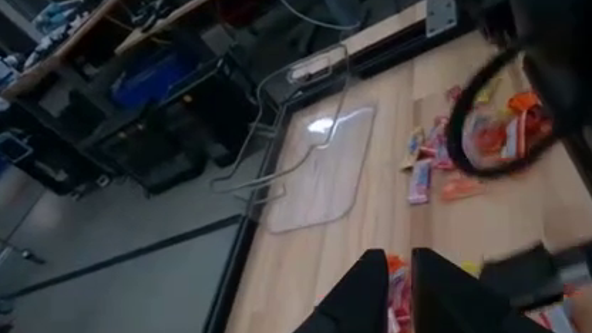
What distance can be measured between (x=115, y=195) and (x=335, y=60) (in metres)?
3.212

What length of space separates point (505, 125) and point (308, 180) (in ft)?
0.965

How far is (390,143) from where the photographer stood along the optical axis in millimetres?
614

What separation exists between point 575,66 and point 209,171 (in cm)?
287.7

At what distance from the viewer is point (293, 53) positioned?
10.688 feet

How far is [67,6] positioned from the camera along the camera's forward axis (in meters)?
3.861

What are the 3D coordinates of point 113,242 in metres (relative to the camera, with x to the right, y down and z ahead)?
(-1.189, 0.505, 3.154)

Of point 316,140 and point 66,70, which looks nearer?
point 316,140

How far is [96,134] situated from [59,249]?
106.3 centimetres

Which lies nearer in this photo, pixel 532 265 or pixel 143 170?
pixel 532 265

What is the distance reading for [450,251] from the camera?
0.436 metres

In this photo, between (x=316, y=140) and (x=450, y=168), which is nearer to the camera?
(x=450, y=168)

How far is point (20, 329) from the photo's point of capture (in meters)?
3.087

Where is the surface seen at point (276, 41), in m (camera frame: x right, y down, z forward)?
(-0.135, -0.949, 3.619)

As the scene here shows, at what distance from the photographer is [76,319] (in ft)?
8.970

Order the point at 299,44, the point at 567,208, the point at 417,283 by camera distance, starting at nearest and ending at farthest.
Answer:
the point at 417,283
the point at 567,208
the point at 299,44

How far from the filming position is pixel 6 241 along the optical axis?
375.3cm

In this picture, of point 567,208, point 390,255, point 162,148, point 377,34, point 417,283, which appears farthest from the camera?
point 162,148

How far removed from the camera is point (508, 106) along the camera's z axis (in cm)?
50.4

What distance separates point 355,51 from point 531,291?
0.701 m

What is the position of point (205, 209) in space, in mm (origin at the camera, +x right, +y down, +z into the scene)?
(-504, 250, 2686)

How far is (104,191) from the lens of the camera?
12.904 ft

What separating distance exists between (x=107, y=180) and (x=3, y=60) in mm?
1095
